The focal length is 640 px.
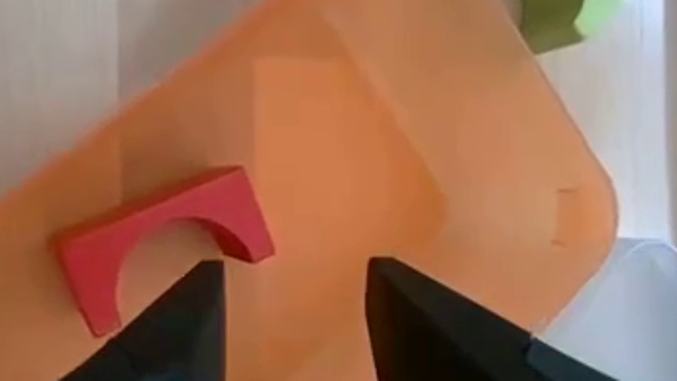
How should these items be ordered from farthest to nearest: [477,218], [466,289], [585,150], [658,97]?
[658,97], [477,218], [466,289], [585,150]

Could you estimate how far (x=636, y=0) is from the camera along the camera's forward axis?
320mm

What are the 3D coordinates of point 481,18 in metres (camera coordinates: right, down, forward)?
(0.042, -0.052, 0.203)

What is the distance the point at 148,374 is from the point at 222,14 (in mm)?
178

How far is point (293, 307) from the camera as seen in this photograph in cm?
23.5

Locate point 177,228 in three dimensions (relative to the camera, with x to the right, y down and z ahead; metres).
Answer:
(-0.055, 0.013, 0.211)

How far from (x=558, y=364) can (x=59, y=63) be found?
175mm

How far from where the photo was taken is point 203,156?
0.713ft

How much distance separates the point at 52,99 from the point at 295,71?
8.7 centimetres

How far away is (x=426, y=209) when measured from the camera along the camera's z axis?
26.4 cm

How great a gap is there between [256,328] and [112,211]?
0.223 ft

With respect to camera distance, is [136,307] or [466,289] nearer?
[136,307]

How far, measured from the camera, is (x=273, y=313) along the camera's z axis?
231mm

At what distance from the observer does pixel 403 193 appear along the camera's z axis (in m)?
0.258

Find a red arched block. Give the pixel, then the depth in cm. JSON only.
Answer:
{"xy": [144, 217], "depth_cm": 17.7}

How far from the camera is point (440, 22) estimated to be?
8.45 inches

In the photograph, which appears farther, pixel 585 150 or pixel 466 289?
pixel 466 289

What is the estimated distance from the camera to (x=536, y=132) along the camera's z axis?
8.60 inches

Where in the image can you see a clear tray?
[642,326]

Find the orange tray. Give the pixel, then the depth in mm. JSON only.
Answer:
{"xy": [391, 173], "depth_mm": 256}
